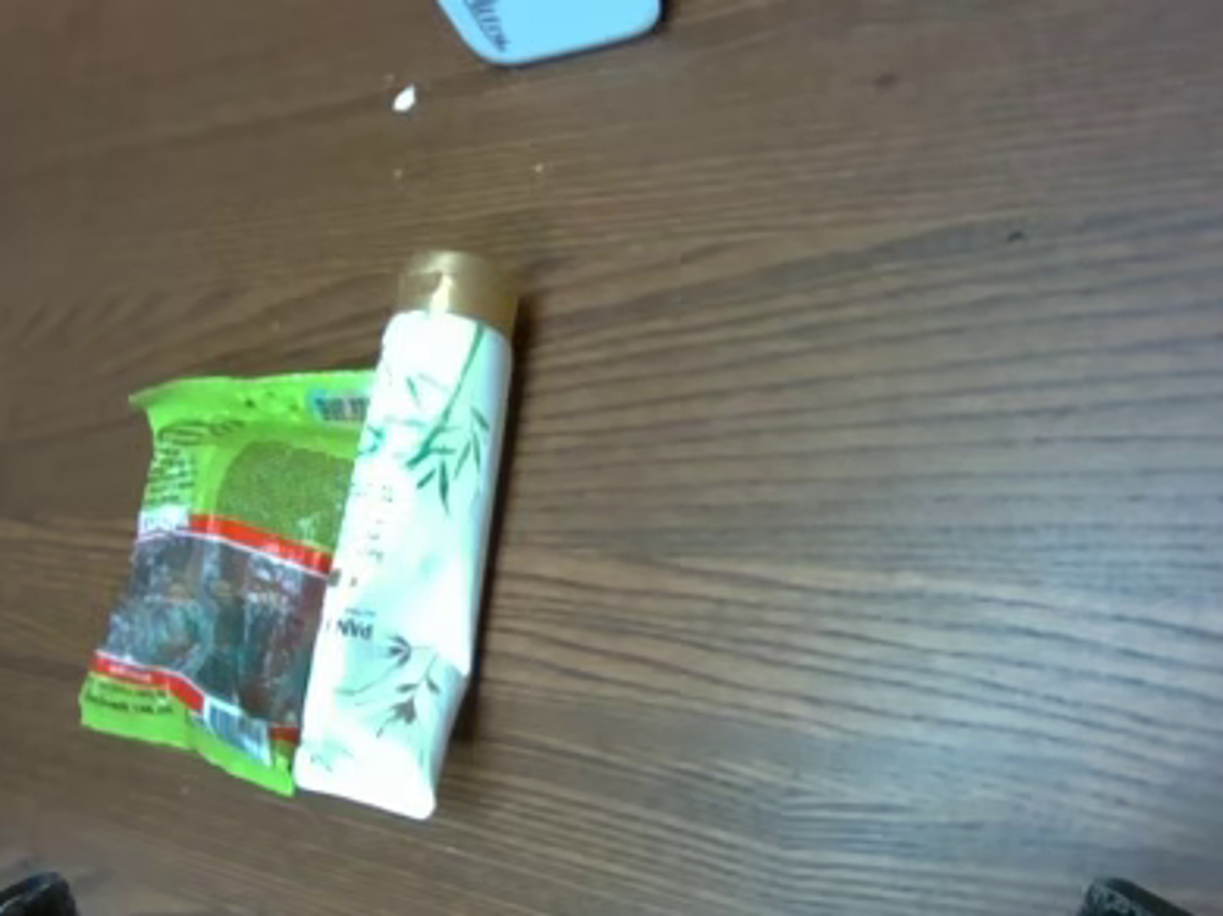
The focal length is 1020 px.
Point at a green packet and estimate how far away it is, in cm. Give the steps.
Position in the image: (199, 660)
Opposite edges: (183, 748), (253, 381)
Size in pixels = sqrt((253 - 183)**2 + (748 - 381)**2) = 374 px
Physical size ~ 16.2 cm
Depth = focal length * physical size / size in pixels = 1020 * 16.2 / 374 = 44.2 cm
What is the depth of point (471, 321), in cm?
37.7
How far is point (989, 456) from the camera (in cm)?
32.4
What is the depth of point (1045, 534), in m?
0.31
